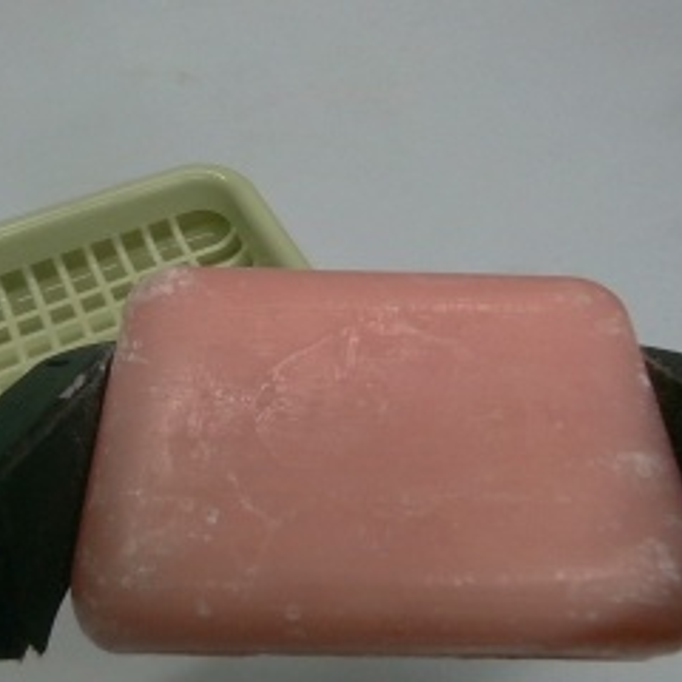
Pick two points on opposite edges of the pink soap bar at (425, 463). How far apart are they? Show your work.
Actual span ≈ 7.1 cm
Opposite edges: (96, 459), (676, 467)
Apparent span = √((676 - 96)² + (467 - 459)²) = 580 px
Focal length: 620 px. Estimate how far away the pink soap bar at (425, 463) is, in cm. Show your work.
Depth = focal length · actual span / apparent span = 620 · 7.1 / 580 = 7.6 cm
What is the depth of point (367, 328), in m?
0.083
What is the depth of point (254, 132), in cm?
26.7
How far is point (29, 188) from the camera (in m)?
0.241
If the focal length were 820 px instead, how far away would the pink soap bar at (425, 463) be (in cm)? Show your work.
Depth = focal length · actual span / apparent span = 820 · 7.1 / 580 = 10.0 cm
